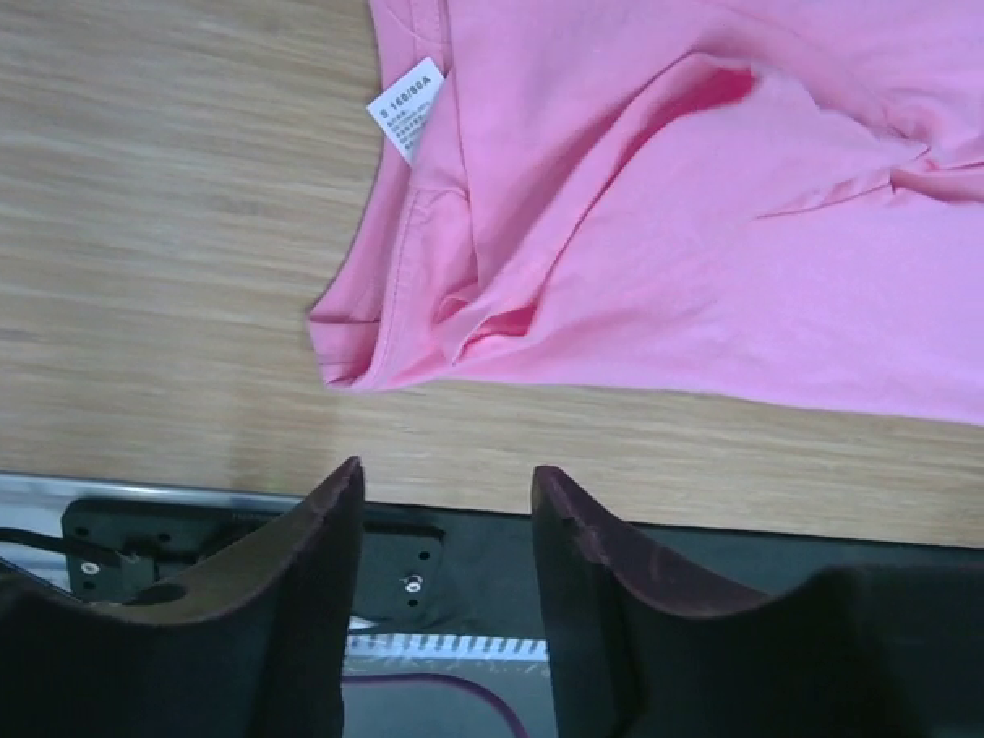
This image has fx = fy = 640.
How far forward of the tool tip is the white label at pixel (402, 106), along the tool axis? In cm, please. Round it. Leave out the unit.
16
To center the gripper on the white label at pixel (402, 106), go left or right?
left
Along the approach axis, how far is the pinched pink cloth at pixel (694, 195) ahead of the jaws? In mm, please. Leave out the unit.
164
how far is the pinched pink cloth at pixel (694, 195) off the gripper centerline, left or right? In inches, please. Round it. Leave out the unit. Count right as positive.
4
